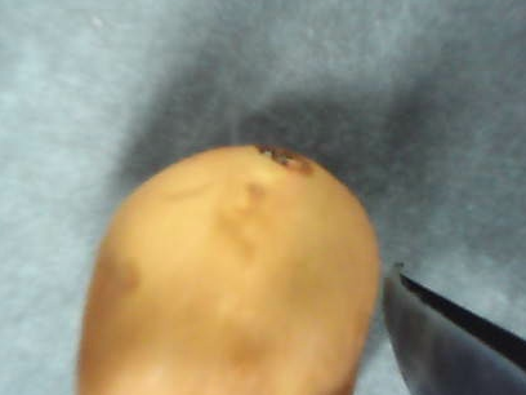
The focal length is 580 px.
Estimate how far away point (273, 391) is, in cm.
10.4
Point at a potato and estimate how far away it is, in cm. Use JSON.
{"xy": [232, 291], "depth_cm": 10.3}
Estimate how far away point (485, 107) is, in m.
0.142
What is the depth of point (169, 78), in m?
0.157
